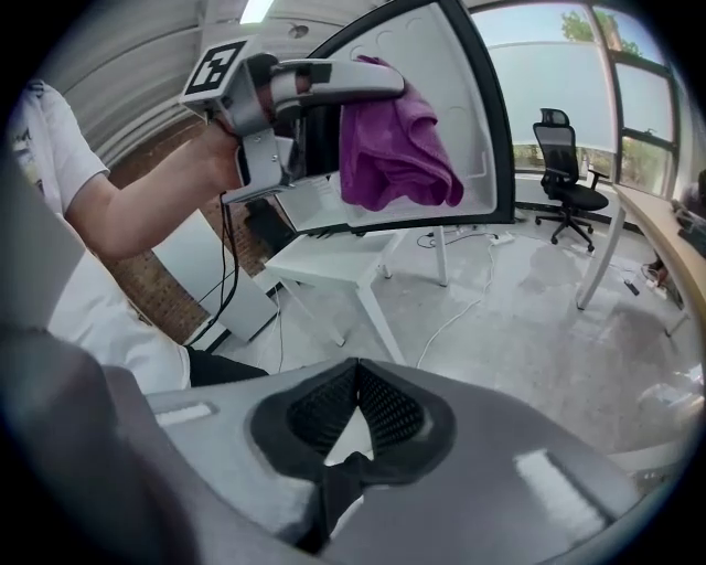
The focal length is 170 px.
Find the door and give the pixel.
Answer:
(480, 121)

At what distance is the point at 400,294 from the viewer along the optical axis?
108.6 centimetres

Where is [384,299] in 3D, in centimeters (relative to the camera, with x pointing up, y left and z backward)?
(-13.7, -18.0, -110.6)

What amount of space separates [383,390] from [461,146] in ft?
0.92

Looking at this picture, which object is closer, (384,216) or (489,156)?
(489,156)

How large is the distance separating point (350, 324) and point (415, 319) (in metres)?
0.41

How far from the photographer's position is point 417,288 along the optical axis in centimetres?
106.5

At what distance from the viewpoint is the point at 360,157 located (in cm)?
12.4

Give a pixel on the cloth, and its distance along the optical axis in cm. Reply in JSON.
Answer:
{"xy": [391, 139], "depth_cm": 11.1}

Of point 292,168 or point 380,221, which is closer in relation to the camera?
point 292,168

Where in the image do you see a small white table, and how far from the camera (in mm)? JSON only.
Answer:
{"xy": [341, 259], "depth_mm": 410}

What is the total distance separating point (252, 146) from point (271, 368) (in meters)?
1.31

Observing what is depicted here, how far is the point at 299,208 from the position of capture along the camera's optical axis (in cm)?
64.1

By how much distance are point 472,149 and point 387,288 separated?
40.99 inches

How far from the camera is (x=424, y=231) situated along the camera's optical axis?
1508 mm

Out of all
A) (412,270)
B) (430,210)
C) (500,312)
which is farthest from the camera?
(412,270)

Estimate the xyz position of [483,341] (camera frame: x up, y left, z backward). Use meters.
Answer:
(-0.300, -0.604, -0.662)

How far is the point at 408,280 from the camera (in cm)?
114.5

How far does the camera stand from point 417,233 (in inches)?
59.95

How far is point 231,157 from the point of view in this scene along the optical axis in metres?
0.11
